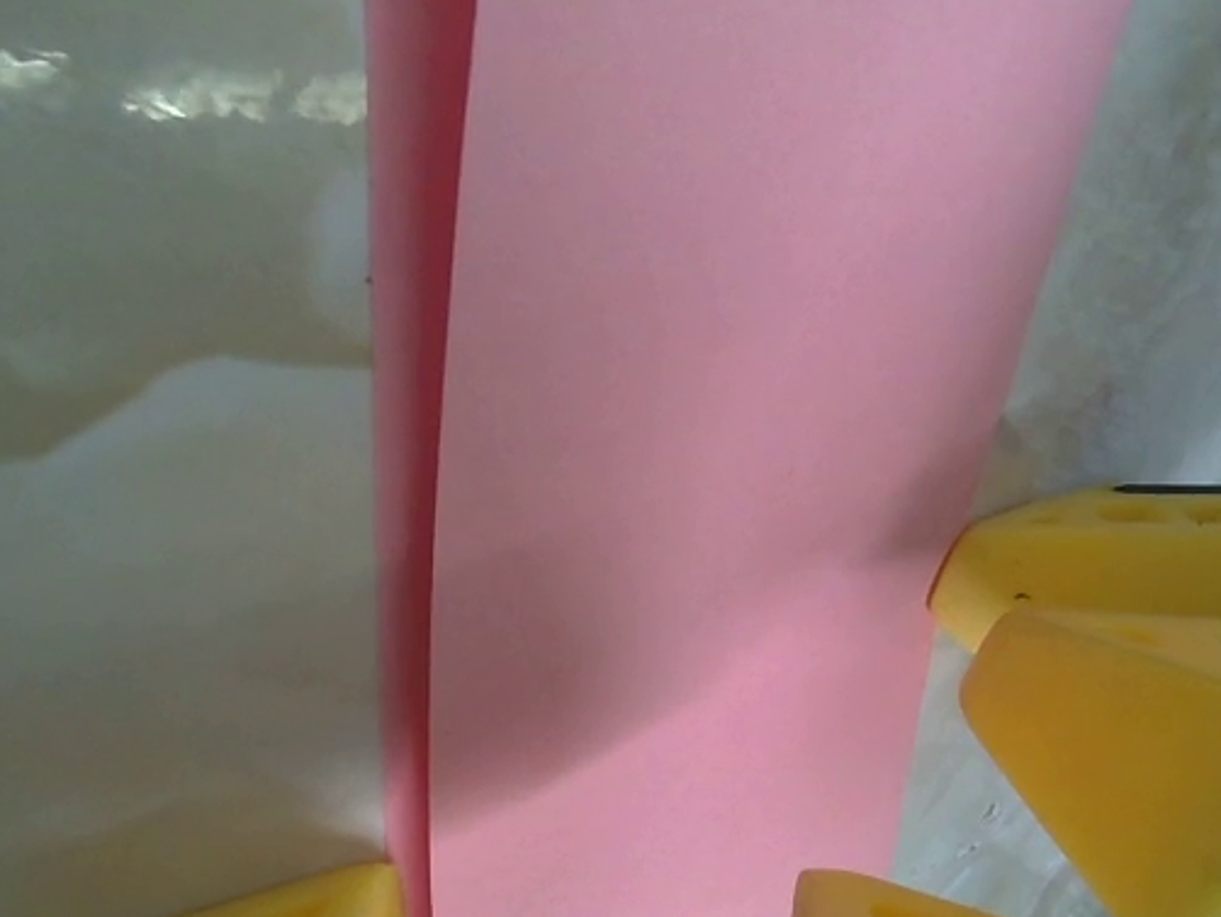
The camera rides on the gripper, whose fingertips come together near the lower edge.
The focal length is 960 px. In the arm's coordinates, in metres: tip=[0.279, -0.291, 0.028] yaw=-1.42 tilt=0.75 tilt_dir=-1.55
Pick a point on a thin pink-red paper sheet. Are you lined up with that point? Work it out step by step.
Thin pink-red paper sheet: pixel (762, 203)
Going straight down, the gripper lands at: (521, 840)
Error right in the image ≈ 0.030 m
Error up in the image ≈ 0.060 m
Image right, in the arm's axes = (cos(yaw), sin(yaw)) = (cos(-1.42), sin(-1.42)) = (0.150, -0.989)
Image up, in the arm's axes = (-sin(yaw), cos(yaw)) = (0.989, 0.150)
Move = error right × image right + error up × image up = 0.030 × (0.150, -0.989) + 0.060 × (0.989, 0.150) = (0.064, -0.021) m
New position = tip + move = (0.279, -0.291) + (0.064, -0.021) = (0.343, -0.312) m
Length of the move = √(0.064² + (-0.021)²) = 0.067 m
Lined up (within 0.02 m)? 0.067 ≥ 0.02, so no
